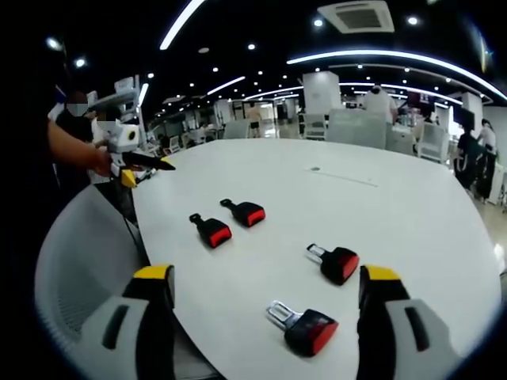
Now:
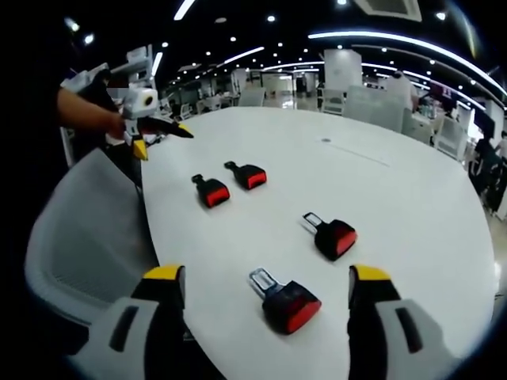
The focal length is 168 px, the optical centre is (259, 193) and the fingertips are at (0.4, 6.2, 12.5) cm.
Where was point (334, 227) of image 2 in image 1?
[338, 255]
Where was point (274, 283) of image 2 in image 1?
[291, 314]
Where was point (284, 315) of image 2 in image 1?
[307, 341]
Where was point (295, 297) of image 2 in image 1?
[314, 323]
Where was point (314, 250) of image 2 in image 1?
[321, 278]
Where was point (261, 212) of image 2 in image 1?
[264, 248]
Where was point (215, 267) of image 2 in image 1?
[229, 305]
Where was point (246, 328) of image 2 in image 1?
[270, 356]
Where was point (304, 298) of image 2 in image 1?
[322, 323]
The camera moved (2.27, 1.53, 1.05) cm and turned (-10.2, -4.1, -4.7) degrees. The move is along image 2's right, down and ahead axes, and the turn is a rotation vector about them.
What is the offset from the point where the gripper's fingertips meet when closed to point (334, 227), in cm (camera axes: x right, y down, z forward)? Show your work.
Match in image 1: (338, 255)
Lens distortion: too large to triangulate
Depth ≈ 20.5 cm
Right of the camera ≈ 10.1 cm
Down from the camera ≈ 4.6 cm
Offset = (right, down, depth) − fingertips = (10.1, 4.6, 20.5) − (0.4, 6.2, 12.5) = (9.7, -1.6, 8.0) cm
Between the fingers? no
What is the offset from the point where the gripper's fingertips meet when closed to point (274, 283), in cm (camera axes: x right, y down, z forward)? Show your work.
Match in image 1: (291, 314)
Lens distortion: too large to triangulate
Depth ≈ 17.4 cm
Right of the camera ≈ 1.7 cm
Down from the camera ≈ 10.5 cm
Offset = (right, down, depth) − fingertips = (1.7, 10.5, 17.4) − (0.4, 6.2, 12.5) = (1.3, 4.3, 4.9) cm
Between the fingers? no
